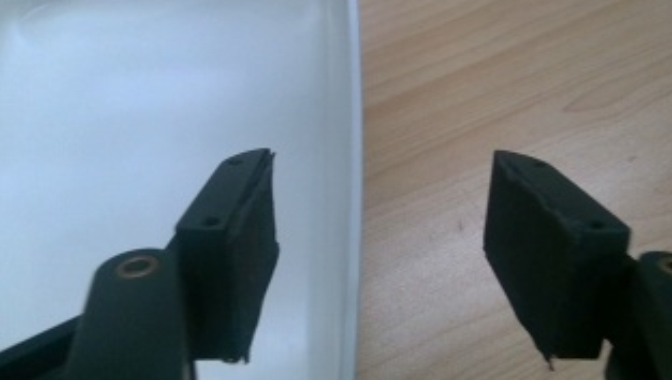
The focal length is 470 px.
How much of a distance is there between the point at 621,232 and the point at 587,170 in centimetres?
15.8

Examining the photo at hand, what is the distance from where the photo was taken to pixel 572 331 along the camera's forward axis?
7.9 cm

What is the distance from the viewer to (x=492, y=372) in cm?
17.5

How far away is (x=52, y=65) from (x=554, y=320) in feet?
0.92

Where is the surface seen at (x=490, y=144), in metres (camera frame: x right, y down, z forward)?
(0.075, -0.022, 0.222)

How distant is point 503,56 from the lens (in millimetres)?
247

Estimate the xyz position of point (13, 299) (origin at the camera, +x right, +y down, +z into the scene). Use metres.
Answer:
(-0.135, 0.046, 0.199)

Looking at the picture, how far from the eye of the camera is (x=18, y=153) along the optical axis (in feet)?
0.77

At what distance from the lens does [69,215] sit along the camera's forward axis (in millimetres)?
217

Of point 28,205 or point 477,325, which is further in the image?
point 28,205

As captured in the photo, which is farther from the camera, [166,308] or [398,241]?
[398,241]

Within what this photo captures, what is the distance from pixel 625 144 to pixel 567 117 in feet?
0.10

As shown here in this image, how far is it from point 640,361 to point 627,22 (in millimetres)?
251

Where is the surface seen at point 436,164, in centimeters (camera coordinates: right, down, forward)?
(4.8, -1.2, 21.9)

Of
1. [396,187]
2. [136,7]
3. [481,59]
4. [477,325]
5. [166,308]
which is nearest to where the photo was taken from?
[166,308]

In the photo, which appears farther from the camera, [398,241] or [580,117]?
[580,117]

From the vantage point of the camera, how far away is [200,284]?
3.13 inches

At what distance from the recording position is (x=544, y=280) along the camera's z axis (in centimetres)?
8.3

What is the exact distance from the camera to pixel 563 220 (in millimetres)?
77

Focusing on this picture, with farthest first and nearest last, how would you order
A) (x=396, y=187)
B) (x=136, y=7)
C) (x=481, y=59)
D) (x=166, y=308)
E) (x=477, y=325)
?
(x=136, y=7)
(x=481, y=59)
(x=396, y=187)
(x=477, y=325)
(x=166, y=308)

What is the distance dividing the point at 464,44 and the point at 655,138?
0.11m

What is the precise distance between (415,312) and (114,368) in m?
0.15

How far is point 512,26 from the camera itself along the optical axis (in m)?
0.26
